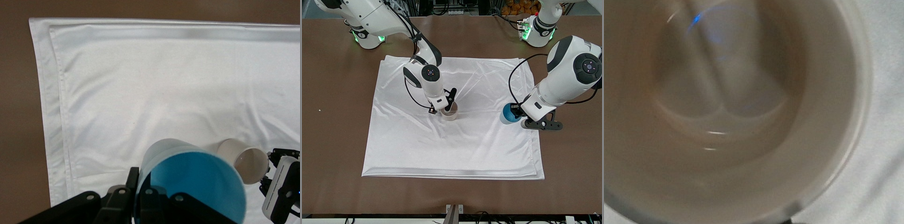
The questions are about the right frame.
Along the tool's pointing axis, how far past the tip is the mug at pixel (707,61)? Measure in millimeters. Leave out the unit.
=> 10
